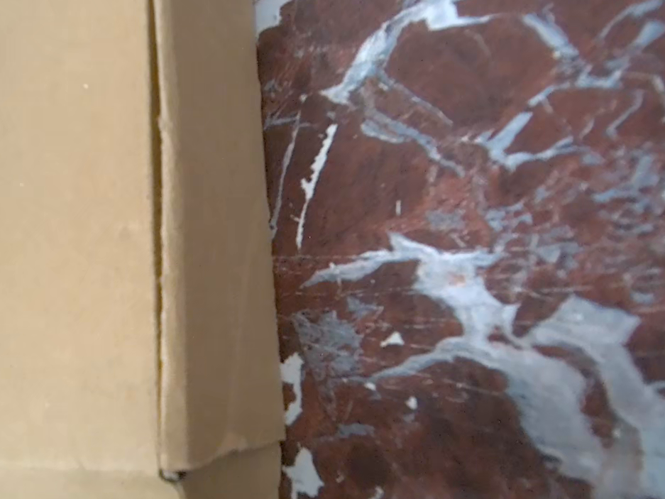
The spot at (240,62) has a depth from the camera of 13.3 centimetres.
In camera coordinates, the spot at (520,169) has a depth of 12.3 centimetres.
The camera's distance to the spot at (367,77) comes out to 13.8 centimetres.
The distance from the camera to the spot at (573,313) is 11.4 centimetres.
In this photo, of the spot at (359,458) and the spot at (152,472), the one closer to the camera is the spot at (152,472).
